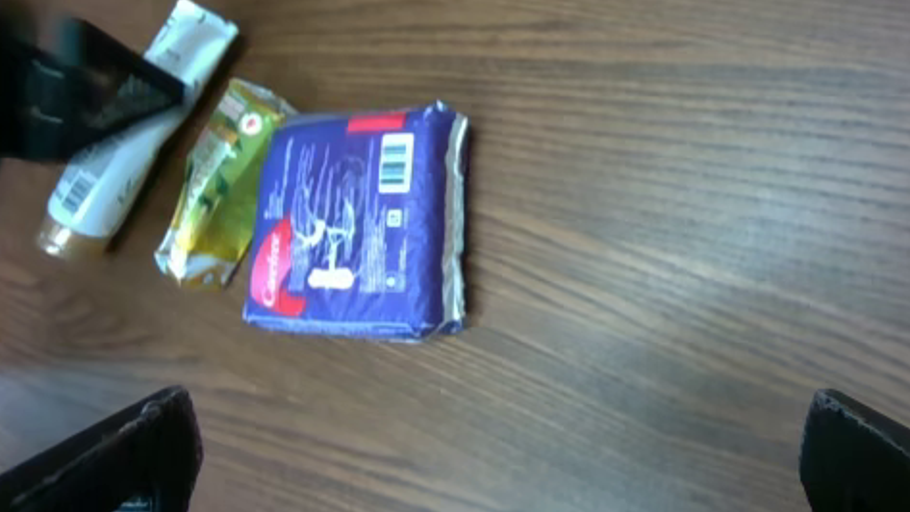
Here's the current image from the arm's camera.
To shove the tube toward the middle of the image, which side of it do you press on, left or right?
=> Left.
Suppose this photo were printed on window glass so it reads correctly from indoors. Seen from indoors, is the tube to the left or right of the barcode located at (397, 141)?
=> Left.
